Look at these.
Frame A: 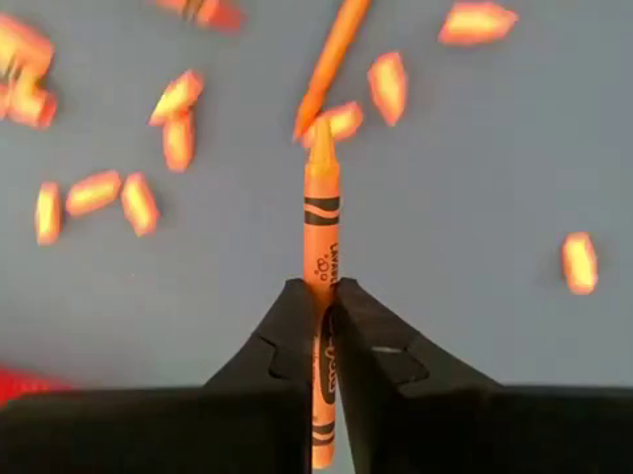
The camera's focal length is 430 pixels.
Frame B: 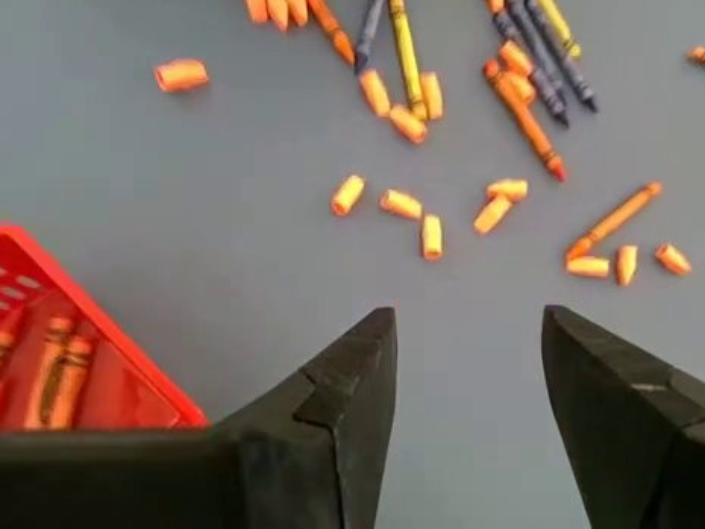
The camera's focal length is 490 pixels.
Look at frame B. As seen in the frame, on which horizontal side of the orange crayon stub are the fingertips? Right.
